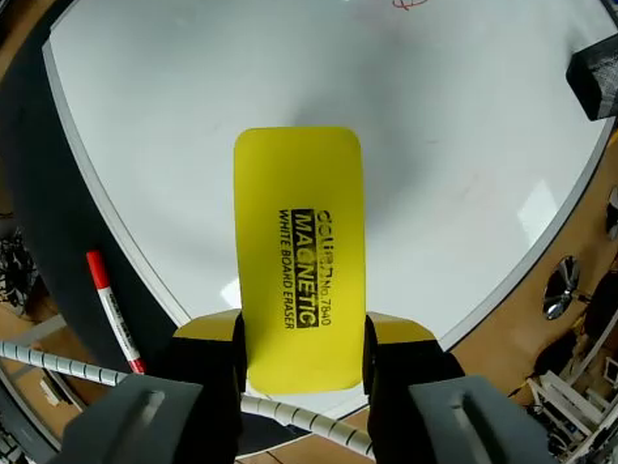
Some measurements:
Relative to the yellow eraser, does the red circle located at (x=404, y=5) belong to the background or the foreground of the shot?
The background
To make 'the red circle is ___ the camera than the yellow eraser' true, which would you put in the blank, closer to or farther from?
Farther from
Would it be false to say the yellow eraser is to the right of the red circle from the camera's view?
Yes
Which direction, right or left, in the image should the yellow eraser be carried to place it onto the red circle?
Right
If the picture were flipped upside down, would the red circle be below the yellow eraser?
Yes
